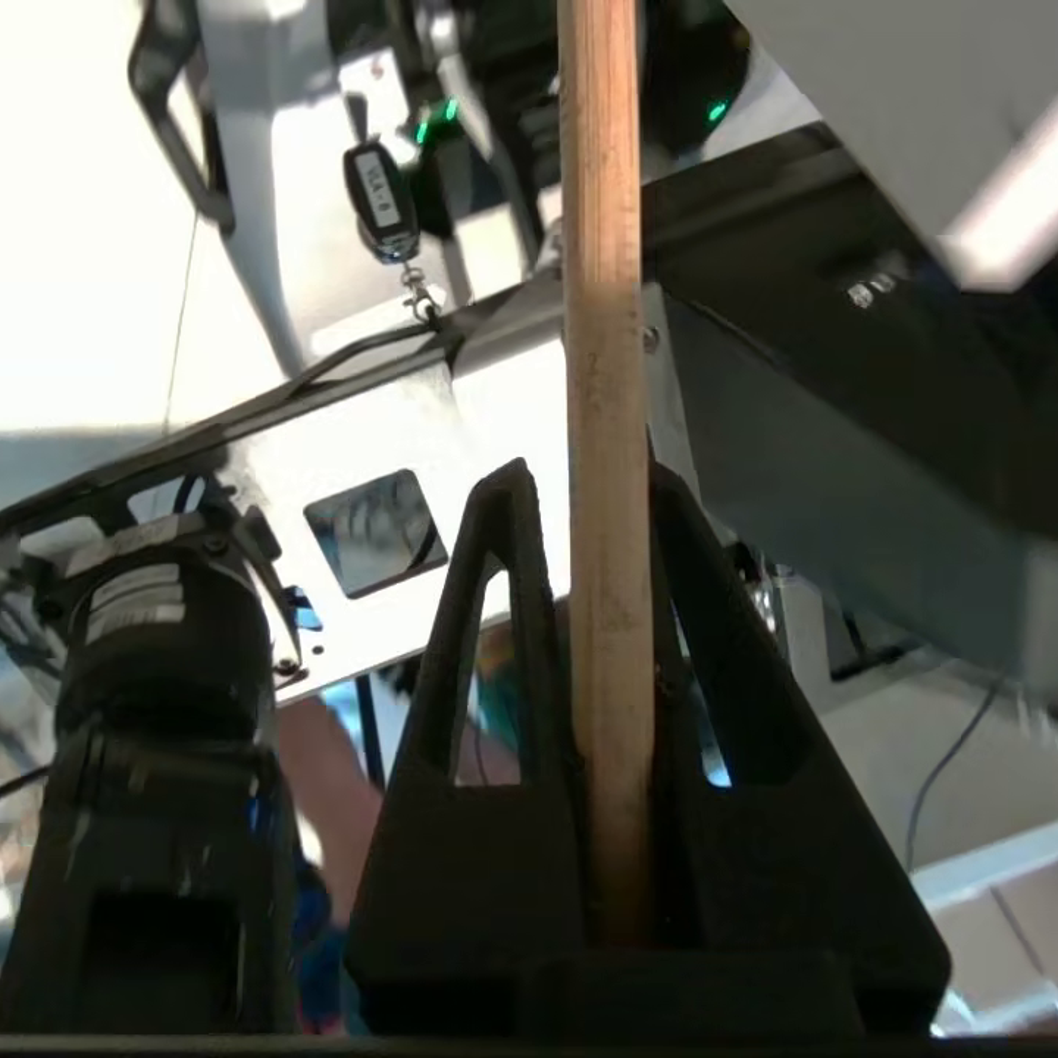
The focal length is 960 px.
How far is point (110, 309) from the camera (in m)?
1.025
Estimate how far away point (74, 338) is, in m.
1.037
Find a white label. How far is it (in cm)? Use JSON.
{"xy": [376, 185], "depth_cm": 45.4}
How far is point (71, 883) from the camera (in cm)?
29.9
